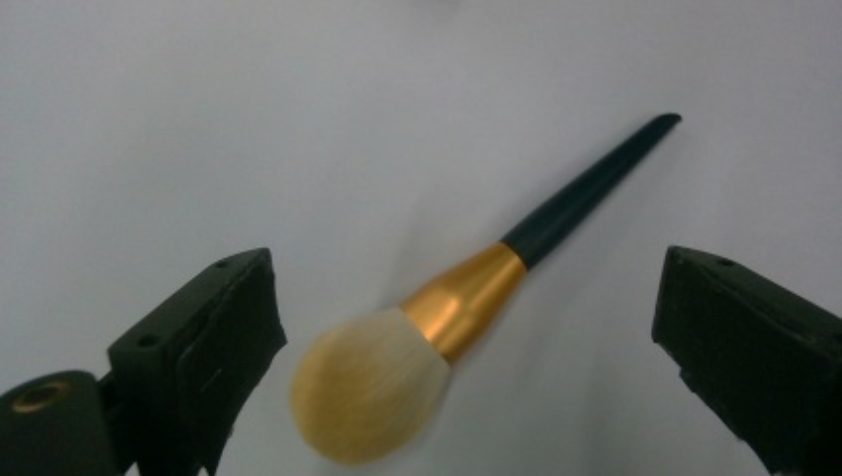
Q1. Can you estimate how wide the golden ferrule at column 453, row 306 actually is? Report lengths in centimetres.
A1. 2.4 centimetres

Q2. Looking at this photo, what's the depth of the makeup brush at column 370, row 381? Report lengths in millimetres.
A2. 135 millimetres

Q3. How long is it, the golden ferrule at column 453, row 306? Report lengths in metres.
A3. 0.044 metres

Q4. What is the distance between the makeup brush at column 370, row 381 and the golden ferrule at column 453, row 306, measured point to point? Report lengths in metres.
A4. 0.038 metres

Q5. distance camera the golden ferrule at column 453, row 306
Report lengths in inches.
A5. 6.0 inches

